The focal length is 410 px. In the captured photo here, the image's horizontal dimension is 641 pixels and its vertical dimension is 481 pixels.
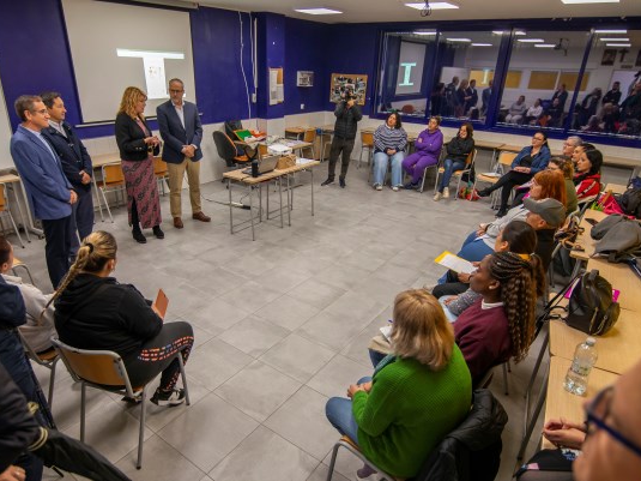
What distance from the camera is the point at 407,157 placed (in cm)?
763

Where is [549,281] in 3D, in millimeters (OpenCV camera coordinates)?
(2338, 418, 4257)

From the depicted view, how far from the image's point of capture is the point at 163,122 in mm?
4911

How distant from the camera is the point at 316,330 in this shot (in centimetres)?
344

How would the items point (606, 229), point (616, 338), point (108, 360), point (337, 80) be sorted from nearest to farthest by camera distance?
point (108, 360)
point (616, 338)
point (606, 229)
point (337, 80)

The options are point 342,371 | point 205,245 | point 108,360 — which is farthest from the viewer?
point 205,245

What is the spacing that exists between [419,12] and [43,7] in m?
5.50

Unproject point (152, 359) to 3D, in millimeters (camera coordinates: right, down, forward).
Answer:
(-909, 641, 2157)

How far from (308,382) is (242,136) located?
5.34 metres

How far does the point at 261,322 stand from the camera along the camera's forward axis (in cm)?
351

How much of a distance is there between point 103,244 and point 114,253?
0.30 ft

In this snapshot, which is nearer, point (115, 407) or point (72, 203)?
point (115, 407)

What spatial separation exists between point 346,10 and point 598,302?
21.1ft

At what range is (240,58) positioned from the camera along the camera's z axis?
24.6 ft

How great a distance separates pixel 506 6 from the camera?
6043 millimetres

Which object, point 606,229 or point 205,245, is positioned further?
point 205,245

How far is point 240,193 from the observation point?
694 cm

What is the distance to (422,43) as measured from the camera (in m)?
9.51

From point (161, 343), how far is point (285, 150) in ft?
14.0

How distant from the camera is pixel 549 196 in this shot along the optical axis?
3553 mm

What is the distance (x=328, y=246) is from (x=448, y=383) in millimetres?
3556

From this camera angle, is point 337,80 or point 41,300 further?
point 337,80

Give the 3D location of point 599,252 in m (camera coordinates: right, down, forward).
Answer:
(2.24, 0.10, 3.35)
